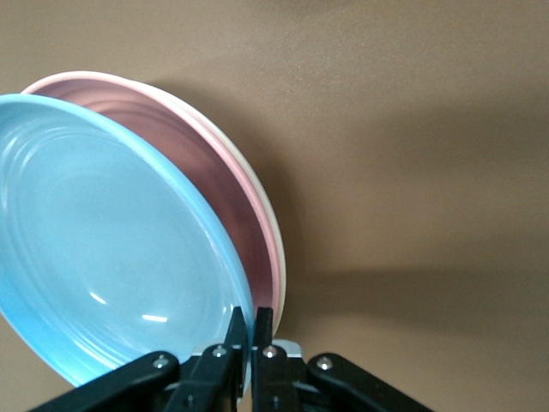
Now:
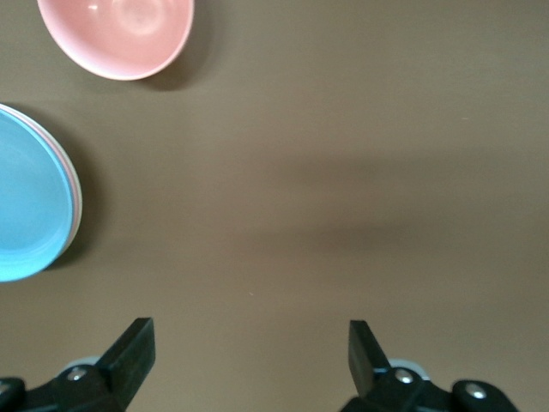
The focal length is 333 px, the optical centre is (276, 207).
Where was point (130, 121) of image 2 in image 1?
[383, 62]
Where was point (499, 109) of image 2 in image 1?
out of view
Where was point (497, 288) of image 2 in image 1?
out of view
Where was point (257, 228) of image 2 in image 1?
out of view
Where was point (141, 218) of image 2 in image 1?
[404, 292]
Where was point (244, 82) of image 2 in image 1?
out of view
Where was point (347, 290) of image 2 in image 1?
out of view
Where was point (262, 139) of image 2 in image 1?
out of view
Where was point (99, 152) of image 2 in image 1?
[308, 151]
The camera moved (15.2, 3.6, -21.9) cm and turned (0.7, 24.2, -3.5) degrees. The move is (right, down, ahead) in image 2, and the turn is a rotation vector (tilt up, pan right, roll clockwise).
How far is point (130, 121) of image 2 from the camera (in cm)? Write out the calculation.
In image 1: (383, 62)
Lens distortion: small
Without the rotation = (383, 62) rotated by (-0.7, -24.2, 3.5) degrees = (247, 76)
Parallax in x = 247 - 130 = 117 px
Pixels from centre = 247 - 276 = -29 px
Depth = (focal length · move right - pixels from centre · move ahead) / parallax = (333 · 15.2 - (-29) · (-21.9)) / 117 = (5061.6 - 635.1) / 117 = 4426.5 / 117 = 37.8 cm
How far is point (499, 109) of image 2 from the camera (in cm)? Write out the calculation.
In image 1: out of view, so can't triangulate
Estimated depth ≈ 38.4 cm
